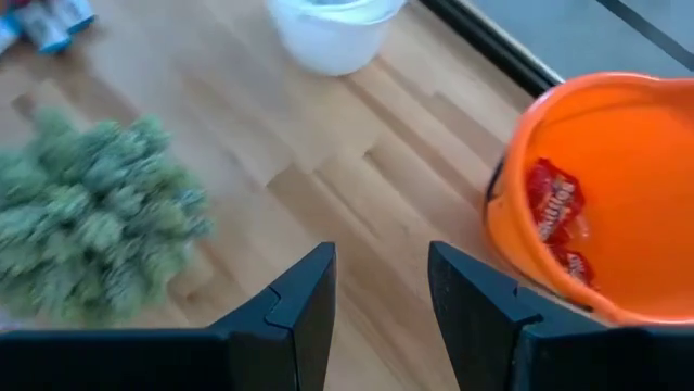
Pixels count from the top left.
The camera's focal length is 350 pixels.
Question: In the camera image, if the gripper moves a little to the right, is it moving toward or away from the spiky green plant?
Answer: away from

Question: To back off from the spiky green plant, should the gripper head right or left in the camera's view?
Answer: right

